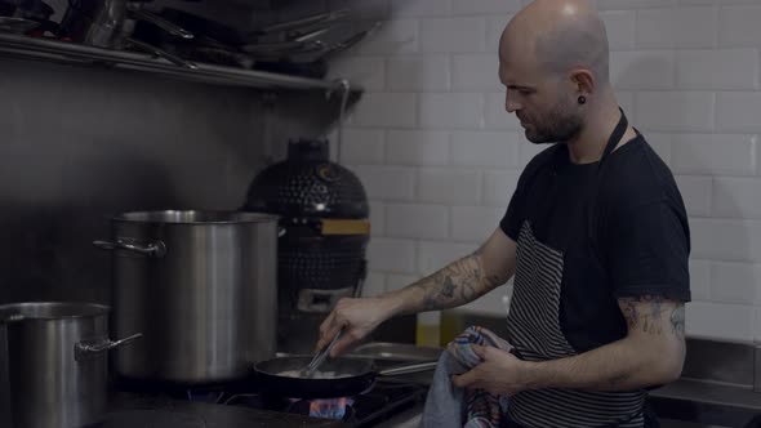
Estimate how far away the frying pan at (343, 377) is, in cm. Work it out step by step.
Edge pixels: (253, 375), (414, 375)
True size ≈ 29.4 cm
Size in the image = 414 - 253 = 161 px
Focal length ≈ 970 px
Depth = focal length * true size / size in the image = 970 * 29.4 / 161 = 177.1 cm
